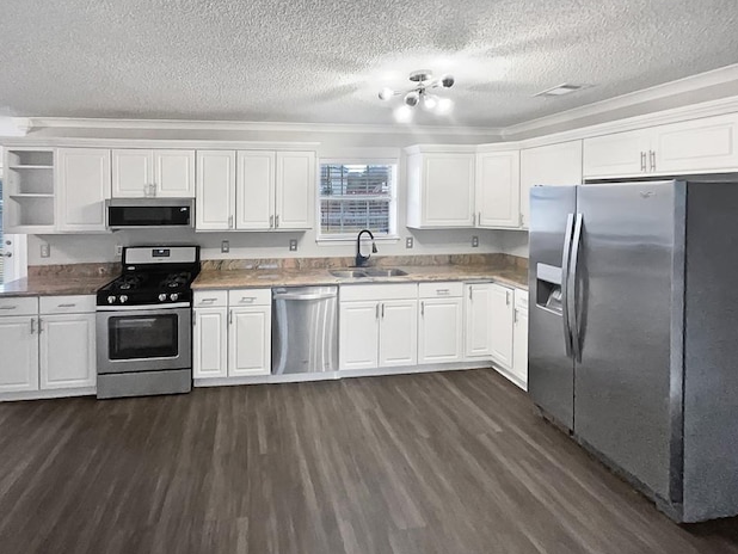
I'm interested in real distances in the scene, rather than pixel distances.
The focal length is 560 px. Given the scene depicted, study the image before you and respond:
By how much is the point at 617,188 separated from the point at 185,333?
332 cm

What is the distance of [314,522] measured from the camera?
2727mm

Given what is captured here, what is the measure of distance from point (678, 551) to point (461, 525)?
0.96m

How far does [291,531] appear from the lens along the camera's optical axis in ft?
8.67

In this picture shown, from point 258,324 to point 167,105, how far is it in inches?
73.5

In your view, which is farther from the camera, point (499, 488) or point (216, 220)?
point (216, 220)

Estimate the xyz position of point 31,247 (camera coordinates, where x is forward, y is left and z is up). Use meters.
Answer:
(4.97, 2.97, 0.26)

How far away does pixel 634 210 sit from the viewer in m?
2.90

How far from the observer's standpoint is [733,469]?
2767mm

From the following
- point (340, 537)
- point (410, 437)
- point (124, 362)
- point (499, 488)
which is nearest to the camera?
point (340, 537)

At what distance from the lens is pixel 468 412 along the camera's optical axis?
417 centimetres

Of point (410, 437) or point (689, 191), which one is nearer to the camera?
point (689, 191)

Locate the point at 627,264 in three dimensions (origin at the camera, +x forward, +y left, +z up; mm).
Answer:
(2960, -1362, 66)

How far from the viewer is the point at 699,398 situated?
2.71 metres

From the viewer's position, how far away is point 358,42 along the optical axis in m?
2.76

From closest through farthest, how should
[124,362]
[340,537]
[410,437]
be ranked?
1. [340,537]
2. [410,437]
3. [124,362]

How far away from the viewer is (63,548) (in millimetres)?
2500

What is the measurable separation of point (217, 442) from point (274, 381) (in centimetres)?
123

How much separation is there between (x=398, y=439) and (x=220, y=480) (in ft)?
3.79

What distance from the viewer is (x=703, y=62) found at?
3124mm

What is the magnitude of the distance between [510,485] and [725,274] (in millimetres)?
1538

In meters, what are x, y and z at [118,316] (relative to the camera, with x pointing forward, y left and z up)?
(4.40, 1.95, -0.31)

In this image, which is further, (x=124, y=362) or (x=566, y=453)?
(x=124, y=362)
